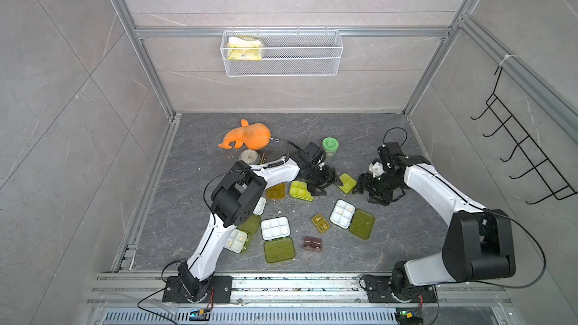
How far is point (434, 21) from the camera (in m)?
0.93
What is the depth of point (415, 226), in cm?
87.9
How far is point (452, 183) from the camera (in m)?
0.98
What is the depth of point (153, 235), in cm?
86.1
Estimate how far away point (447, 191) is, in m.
0.52
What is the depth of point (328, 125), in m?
1.19
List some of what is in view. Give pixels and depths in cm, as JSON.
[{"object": "front left small pillbox", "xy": [237, 240], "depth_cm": 83.7}, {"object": "small yellow clear pillbox", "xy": [318, 219], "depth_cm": 87.4}, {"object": "front green six-cell pillbox", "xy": [279, 245], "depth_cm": 83.7}, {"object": "dark red small pillbox", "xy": [311, 244], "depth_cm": 83.2}, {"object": "orange whale toy", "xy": [255, 136], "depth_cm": 103.7}, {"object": "green lidded jar", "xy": [330, 145], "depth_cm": 104.0}]
